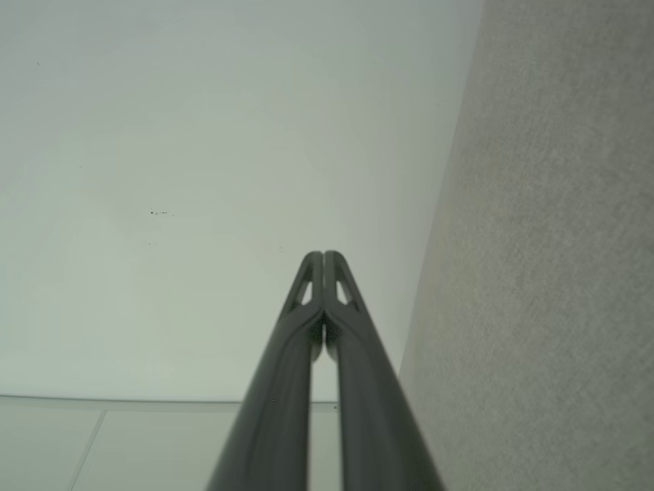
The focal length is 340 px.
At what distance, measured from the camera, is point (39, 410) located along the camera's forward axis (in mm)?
851

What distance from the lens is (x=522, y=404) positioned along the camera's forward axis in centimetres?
21.4

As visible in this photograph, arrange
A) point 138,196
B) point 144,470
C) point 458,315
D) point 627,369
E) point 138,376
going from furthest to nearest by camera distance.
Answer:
point 138,376 > point 144,470 > point 138,196 > point 458,315 > point 627,369

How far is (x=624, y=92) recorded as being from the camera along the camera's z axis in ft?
0.47

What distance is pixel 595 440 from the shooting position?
0.16 metres

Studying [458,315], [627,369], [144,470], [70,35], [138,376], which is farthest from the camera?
[138,376]

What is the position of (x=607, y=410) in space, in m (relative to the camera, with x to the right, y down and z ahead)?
(0.133, 0.078, 0.154)

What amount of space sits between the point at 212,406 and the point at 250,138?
0.79m

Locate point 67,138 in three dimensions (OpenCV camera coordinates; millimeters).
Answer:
(-464, -192, 565)

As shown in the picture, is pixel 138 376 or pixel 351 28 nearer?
pixel 351 28

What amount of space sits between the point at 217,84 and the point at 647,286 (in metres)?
0.57

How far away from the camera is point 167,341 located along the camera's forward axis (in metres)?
0.85

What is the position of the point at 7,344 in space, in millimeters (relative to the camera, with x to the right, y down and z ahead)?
(-864, 267, 844)

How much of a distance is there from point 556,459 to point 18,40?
0.81 meters

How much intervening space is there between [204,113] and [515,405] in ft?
1.89

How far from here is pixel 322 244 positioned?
701 mm

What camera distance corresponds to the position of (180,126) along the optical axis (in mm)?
562

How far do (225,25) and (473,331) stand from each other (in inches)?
20.75

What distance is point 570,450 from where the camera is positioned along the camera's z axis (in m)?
0.17

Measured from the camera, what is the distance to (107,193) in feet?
2.06

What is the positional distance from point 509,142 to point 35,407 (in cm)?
122.9

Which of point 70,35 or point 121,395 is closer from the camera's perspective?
point 70,35

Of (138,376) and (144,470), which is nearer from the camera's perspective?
(144,470)
